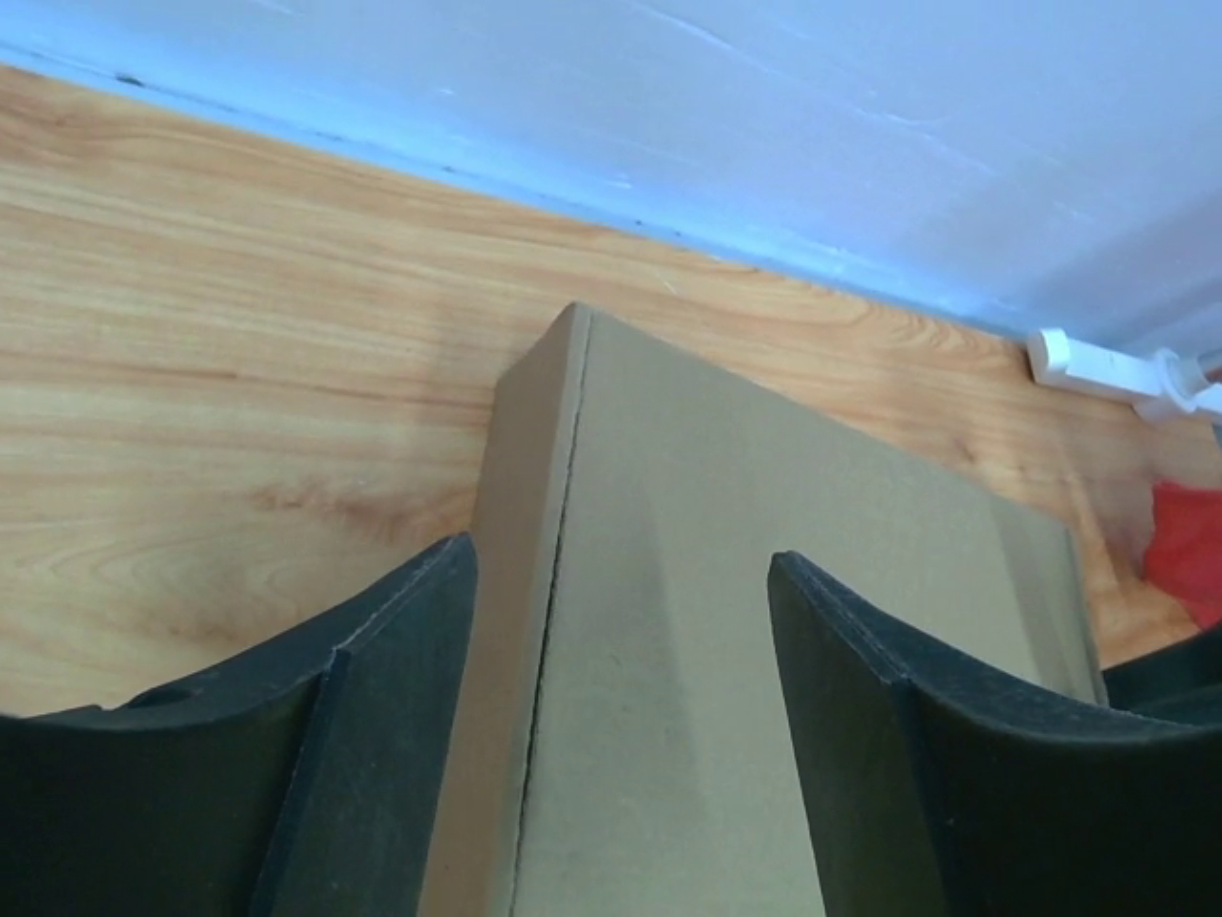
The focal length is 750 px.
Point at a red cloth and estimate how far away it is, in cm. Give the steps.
Location: (1186, 549)
Edge pixels: (1182, 486), (1182, 602)
Span in the image = 602 − 486 = 116 px
True span ≈ 7.4 cm
Depth = focal length × true span ÷ span in the image = 750 × 7.4 ÷ 116 = 47.8 cm
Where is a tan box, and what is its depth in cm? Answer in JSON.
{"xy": [621, 778], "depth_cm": 18.0}
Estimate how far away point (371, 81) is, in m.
0.263
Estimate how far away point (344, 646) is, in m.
0.091
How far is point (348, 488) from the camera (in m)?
0.232
